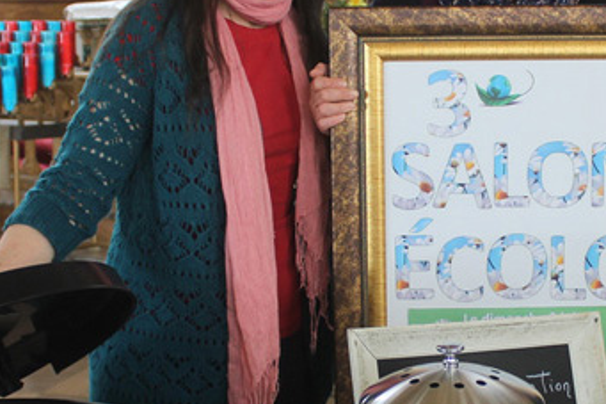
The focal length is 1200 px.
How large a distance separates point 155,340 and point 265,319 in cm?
17

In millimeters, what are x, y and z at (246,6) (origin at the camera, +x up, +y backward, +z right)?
(286, -1769, -83)

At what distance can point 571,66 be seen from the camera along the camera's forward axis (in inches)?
60.4

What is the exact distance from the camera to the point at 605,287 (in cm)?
153

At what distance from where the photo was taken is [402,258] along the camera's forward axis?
1.54 m

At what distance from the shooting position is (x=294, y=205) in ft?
5.98

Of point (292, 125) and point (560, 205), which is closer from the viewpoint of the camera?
point (560, 205)

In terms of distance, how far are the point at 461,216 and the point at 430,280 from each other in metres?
0.09

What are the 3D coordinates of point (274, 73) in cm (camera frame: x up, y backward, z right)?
(19, -183, -4)

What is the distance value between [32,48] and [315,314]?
437cm

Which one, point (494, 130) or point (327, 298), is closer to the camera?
point (494, 130)

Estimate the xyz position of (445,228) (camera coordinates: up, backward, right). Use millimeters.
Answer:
(-34, -1542, 184)

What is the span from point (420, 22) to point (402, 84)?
82 mm

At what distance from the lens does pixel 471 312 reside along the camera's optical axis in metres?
1.54

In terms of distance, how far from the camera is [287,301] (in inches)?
72.9

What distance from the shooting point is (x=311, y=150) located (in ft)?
5.77

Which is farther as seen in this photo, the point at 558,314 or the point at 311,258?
the point at 311,258

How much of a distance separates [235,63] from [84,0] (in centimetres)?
1164

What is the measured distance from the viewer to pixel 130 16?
1.76 m

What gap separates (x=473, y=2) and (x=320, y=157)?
0.34 m

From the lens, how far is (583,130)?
1.54 metres
